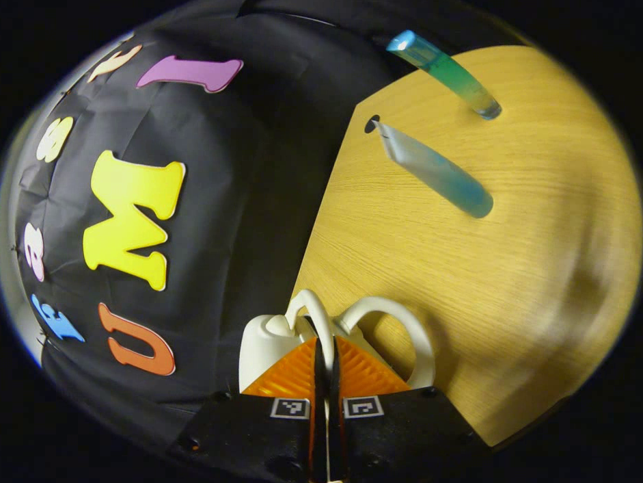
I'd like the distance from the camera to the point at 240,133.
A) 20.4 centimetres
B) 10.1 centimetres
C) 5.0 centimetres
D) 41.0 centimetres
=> D)
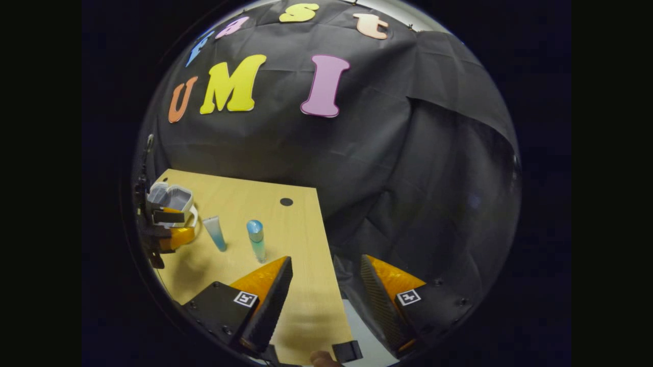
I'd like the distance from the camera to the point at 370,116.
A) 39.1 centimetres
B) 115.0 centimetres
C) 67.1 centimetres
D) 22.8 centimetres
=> C)
